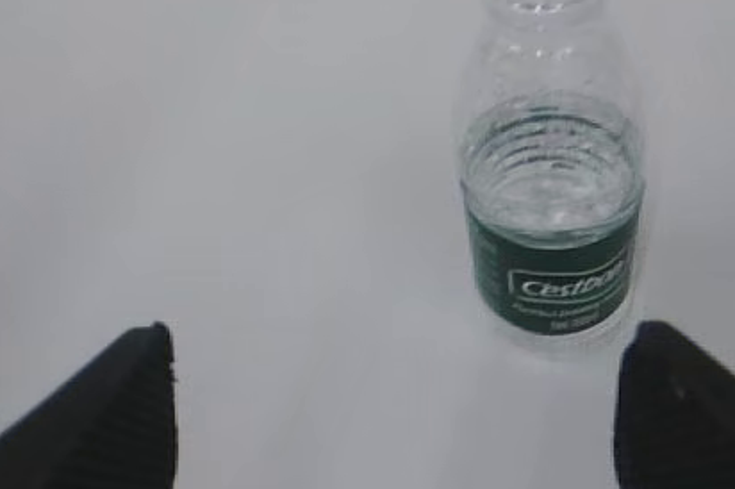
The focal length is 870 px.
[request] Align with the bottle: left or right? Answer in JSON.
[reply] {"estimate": "right"}
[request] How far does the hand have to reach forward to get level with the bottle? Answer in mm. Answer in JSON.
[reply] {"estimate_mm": 138}
